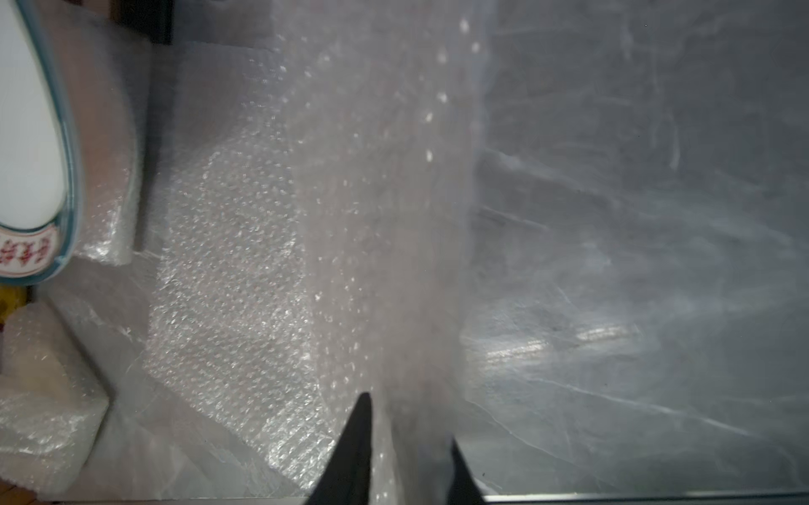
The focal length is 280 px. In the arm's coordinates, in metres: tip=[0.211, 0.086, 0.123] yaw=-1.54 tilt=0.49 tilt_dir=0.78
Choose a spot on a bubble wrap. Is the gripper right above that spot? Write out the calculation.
Bubble wrap: at (102, 53)
Spot straight below the gripper: (453, 306)
Gap right in the image ≈ -0.283 m
Gap up in the image ≈ 0.183 m
Image right, in the arm's axes = (cos(yaw), sin(yaw)) = (cos(-1.54), sin(-1.54)) = (0.031, -1.000)
Image up, in the arm's axes = (-sin(yaw), cos(yaw)) = (1.000, 0.031)
Move = gap right × image right + gap up × image up = -0.283 × (0.031, -1.000) + 0.183 × (1.000, 0.031) = (0.174, 0.289) m
Target = tip + move = (0.211, 0.086) + (0.174, 0.289) = (0.385, 0.375) m
Distance to move = √(0.174² + 0.289²) = 0.337 m
Lined up (within 0.02 m)? 0.337 ≥ 0.02, so no
